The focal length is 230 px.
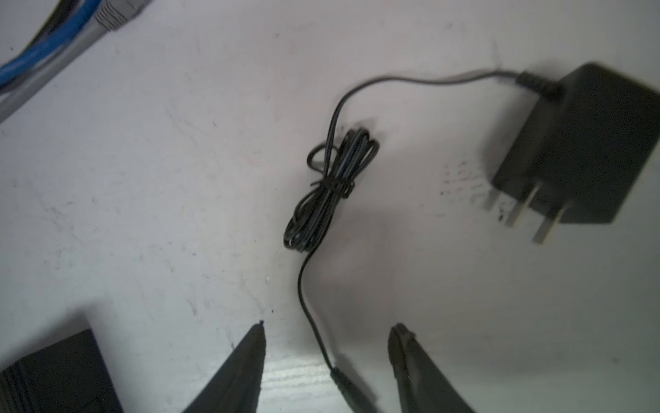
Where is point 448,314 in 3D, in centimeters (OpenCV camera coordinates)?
(5.7, 5.0, 11.1)

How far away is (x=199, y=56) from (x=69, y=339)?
16.1 centimetres

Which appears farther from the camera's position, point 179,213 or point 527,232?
point 179,213

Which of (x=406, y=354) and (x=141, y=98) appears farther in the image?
(x=141, y=98)

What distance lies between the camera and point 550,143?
9.2cm

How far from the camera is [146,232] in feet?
0.435

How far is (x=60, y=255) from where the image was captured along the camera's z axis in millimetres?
138

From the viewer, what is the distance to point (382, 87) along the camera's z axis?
122mm

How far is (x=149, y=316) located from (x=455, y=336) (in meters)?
0.162

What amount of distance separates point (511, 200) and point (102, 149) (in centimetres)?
22.9

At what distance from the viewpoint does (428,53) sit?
121mm

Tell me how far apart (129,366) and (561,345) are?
0.219m

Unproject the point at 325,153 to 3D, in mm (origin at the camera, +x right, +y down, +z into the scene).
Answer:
(-2, -24, 121)

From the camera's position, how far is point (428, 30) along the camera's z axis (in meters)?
0.121

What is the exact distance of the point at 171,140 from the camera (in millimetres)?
135

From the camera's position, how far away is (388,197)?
118 millimetres

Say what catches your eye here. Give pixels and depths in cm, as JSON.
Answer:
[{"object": "little plug", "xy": [344, 383], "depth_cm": 11.1}]

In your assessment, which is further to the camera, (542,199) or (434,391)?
(542,199)
